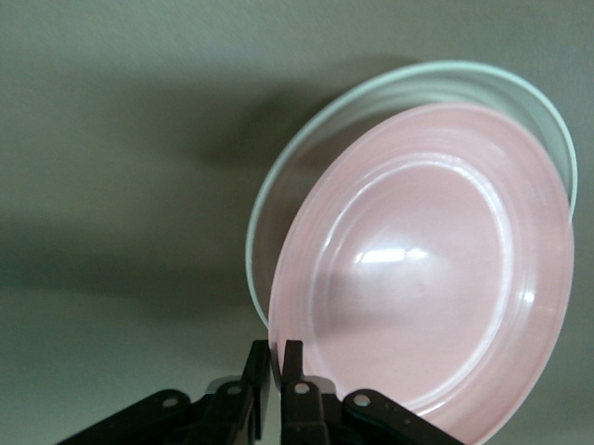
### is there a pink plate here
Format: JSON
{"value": true}

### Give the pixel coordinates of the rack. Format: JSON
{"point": null}

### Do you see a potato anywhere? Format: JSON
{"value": false}

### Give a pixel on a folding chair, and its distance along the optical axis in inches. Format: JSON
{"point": null, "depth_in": null}

